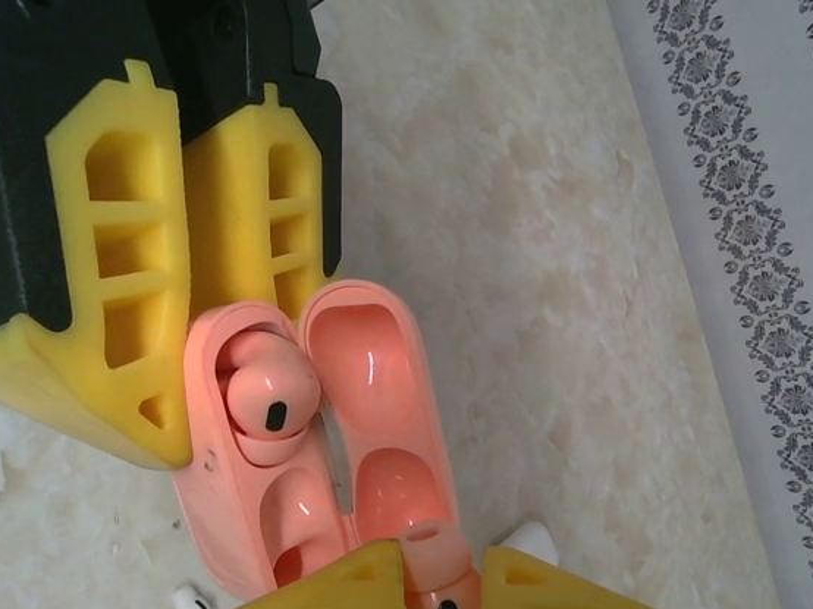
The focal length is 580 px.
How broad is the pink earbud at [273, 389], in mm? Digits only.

16

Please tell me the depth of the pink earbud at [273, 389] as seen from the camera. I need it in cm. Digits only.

9

